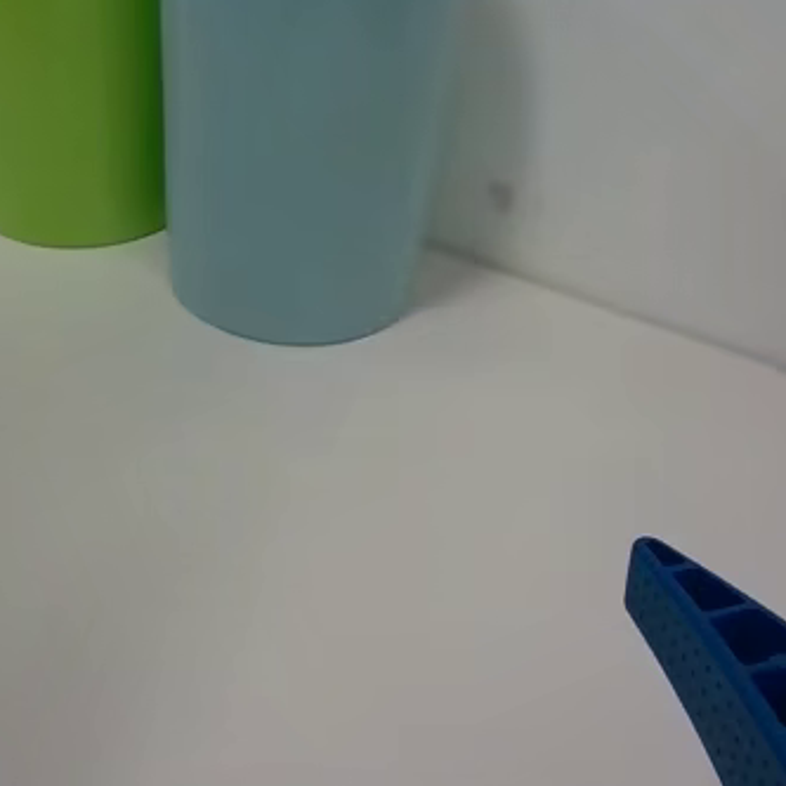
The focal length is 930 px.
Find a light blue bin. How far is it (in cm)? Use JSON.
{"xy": [308, 57], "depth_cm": 42.2}
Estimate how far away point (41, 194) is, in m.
0.564
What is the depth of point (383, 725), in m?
0.324
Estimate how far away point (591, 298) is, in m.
0.570
